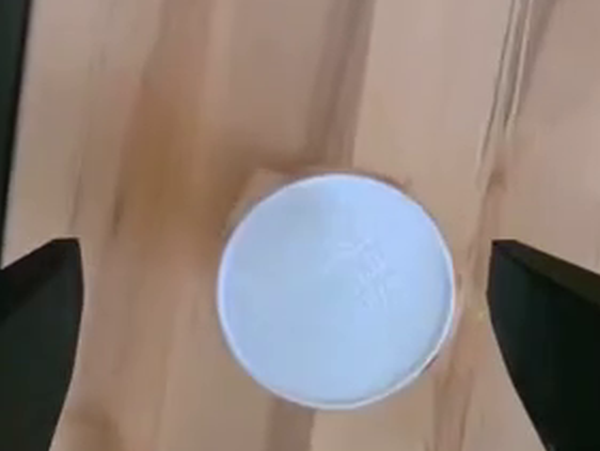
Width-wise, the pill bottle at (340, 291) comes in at 45 mm.
